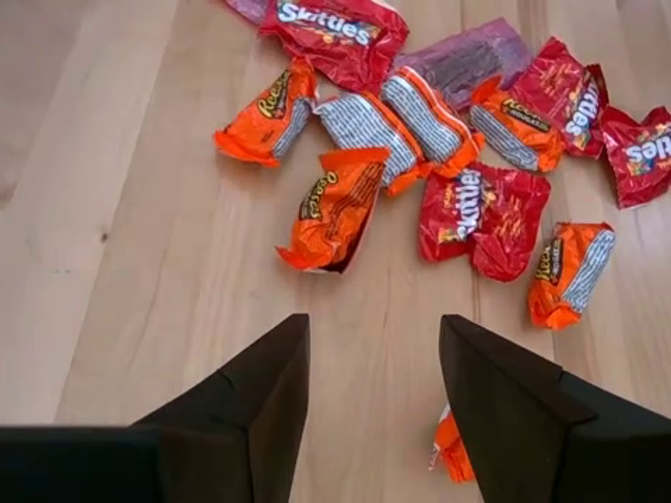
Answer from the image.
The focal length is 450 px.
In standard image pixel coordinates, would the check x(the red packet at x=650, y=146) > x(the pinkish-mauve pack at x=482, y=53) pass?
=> yes
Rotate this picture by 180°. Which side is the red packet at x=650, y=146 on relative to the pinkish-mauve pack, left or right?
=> left
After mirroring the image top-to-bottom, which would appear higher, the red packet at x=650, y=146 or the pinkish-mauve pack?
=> the red packet
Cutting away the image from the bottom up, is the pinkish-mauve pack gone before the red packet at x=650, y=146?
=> no
